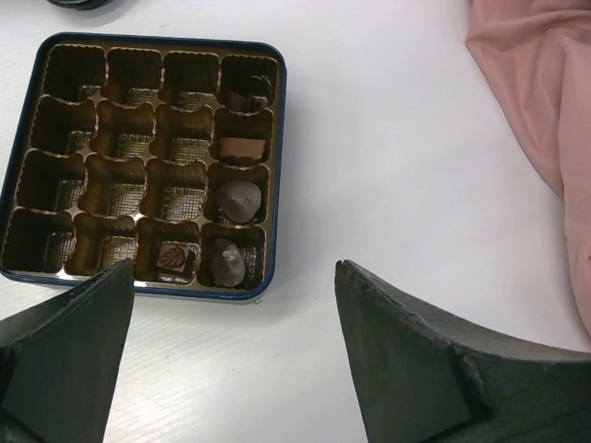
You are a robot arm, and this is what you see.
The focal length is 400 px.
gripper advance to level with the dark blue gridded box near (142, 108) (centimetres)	17
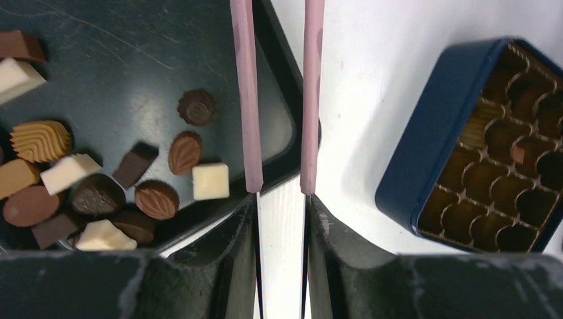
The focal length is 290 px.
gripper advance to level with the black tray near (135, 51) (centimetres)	11
